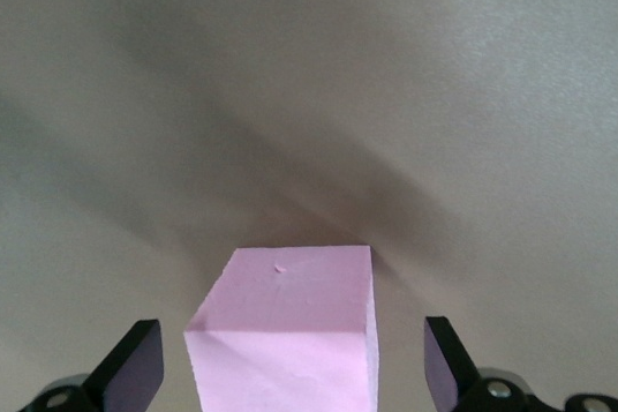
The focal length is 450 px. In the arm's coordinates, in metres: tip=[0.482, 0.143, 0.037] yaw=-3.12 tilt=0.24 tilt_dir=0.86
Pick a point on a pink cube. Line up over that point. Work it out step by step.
Pink cube: at (291, 346)
Spot straight below the gripper: (293, 325)
Error right in the image: about 0.003 m
Error up in the image: about 0.007 m (measured parallel to the ground, though from here the point appears below the landing spot)
Image right, in the arm's axes = (cos(yaw), sin(yaw)) = (cos(-3.12), sin(-3.12)) = (-1.000, -0.022)
Image up, in the arm's axes = (-sin(yaw), cos(yaw)) = (0.022, -1.000)
Move = error right * image right + error up * image up = 0.003 * (-1.000, -0.022) + 0.007 * (0.022, -1.000) = (-0.003, -0.007) m
Target = tip + move = (0.482, 0.143) + (-0.003, -0.007) = (0.479, 0.136) m
Distance to move = sqrt((-0.003)^2 + (-0.007)^2) = 0.008 m
Lined up before the move (within 0.02 m)? 0.008 < 0.02, so yes
